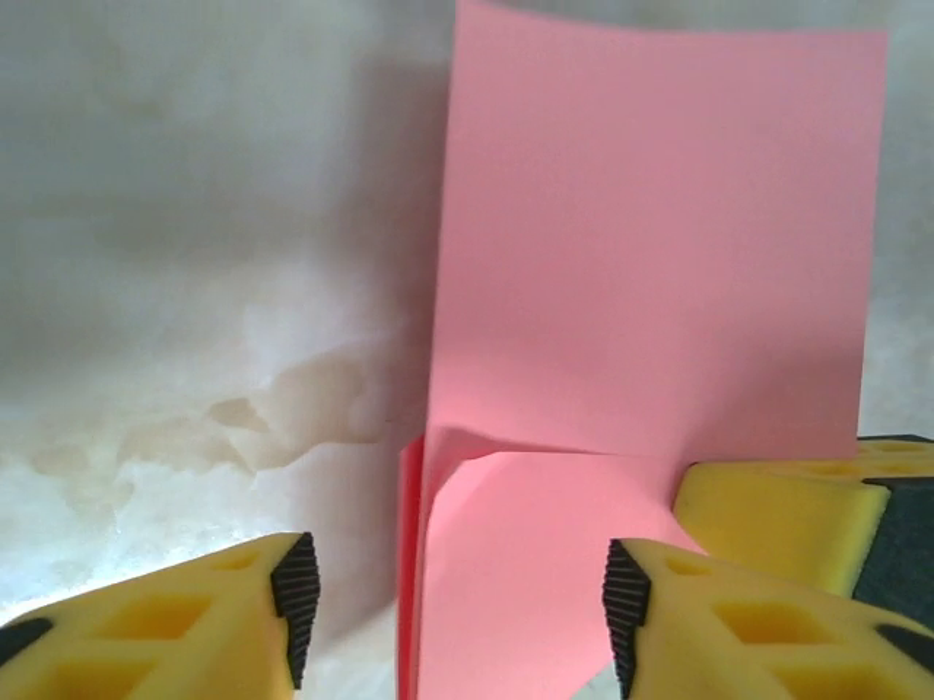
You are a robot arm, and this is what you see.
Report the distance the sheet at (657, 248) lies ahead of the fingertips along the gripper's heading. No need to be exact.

6 centimetres

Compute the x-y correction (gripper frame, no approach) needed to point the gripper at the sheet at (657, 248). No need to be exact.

right: 5 centimetres / up: 4 centimetres

